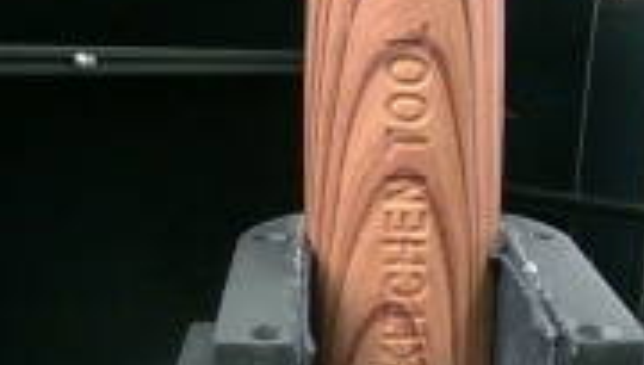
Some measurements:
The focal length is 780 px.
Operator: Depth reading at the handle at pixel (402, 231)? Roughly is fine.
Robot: approx. 94 millimetres
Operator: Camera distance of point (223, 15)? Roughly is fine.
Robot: approx. 1245 millimetres
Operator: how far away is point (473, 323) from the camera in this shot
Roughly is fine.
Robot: approx. 97 millimetres
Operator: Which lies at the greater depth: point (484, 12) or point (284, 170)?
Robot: point (284, 170)
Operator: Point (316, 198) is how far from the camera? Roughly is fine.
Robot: approx. 99 millimetres
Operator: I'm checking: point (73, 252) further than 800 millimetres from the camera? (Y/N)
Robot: Y
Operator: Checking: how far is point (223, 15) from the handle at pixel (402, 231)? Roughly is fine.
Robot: approx. 1191 millimetres
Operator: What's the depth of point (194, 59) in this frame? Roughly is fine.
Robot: approx. 1173 millimetres
